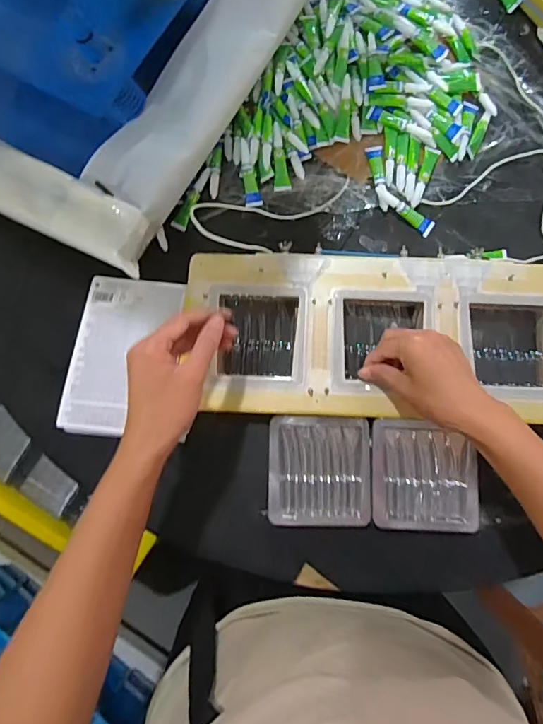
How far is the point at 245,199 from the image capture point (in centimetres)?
54.0

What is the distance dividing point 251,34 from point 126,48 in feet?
0.48

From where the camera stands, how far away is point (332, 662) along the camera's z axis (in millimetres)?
410

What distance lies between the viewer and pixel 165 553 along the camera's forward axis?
0.84 m

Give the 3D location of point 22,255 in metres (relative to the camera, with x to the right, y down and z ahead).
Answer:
(-0.275, -0.125, 0.523)

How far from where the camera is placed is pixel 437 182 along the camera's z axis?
0.52m

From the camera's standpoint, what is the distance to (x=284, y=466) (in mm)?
509

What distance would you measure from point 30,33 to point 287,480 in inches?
20.33

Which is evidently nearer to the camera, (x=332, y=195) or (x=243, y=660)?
(x=243, y=660)

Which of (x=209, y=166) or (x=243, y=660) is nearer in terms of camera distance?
(x=243, y=660)

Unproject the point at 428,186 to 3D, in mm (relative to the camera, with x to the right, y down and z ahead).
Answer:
(193, -217, 521)

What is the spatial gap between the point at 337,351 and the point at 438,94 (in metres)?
0.34

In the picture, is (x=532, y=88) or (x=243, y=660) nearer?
(x=243, y=660)

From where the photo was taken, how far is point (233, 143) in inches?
21.18

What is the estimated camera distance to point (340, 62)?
504 mm

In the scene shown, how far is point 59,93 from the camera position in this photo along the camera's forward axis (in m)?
0.43

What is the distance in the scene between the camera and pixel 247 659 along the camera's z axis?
0.45m

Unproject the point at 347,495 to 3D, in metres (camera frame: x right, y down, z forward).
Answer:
(0.081, 0.129, 0.503)

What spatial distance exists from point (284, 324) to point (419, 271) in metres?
0.16

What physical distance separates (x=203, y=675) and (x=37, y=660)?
0.525 ft

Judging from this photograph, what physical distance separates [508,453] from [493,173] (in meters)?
0.34
